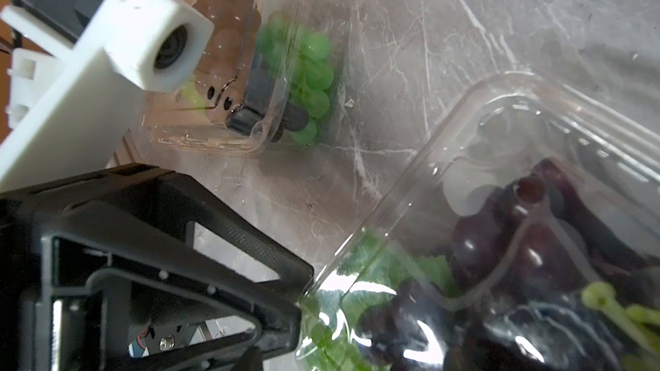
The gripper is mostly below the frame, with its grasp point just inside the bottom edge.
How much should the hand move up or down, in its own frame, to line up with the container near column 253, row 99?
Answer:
2.9 centimeters up
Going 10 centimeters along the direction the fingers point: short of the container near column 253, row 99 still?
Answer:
yes
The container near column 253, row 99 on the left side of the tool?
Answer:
yes
